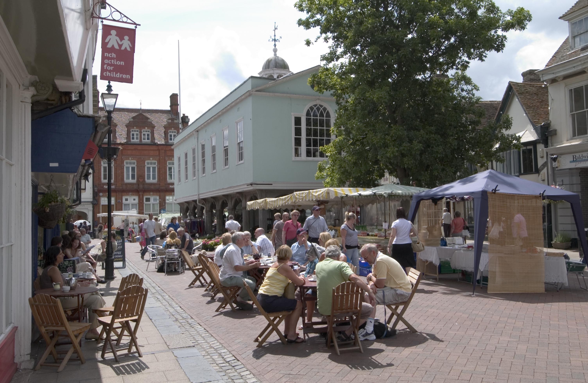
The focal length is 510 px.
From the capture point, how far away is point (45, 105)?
680 centimetres

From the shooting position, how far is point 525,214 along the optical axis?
10.7m

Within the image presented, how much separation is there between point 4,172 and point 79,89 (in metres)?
1.49

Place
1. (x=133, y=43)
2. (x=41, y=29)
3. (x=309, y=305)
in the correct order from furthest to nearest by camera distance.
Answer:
(x=133, y=43), (x=309, y=305), (x=41, y=29)

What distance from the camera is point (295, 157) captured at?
77.9 feet

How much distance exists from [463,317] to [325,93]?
17738 millimetres

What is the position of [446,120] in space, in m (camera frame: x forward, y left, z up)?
(17.08, -5.09, 2.37)

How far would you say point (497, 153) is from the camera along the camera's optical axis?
18141mm

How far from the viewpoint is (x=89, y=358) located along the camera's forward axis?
21.3ft

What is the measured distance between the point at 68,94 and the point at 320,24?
40.8 feet

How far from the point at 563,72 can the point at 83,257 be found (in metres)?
17.1

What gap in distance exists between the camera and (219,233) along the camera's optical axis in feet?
97.7

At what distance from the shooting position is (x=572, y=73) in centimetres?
1834

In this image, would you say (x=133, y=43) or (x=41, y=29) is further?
(x=133, y=43)

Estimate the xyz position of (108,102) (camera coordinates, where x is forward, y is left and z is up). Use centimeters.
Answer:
(1397, 505, 243)

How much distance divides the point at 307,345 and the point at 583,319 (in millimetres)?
4311

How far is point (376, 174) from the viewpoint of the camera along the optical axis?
1830 centimetres

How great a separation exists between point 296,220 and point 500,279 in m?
5.06

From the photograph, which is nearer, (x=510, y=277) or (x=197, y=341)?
(x=197, y=341)

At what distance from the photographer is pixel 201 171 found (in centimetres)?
3197

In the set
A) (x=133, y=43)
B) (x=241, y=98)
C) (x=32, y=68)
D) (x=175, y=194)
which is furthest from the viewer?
(x=175, y=194)

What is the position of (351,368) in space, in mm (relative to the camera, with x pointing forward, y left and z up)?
(5750, -650, -1984)

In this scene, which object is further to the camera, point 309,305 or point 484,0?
point 484,0
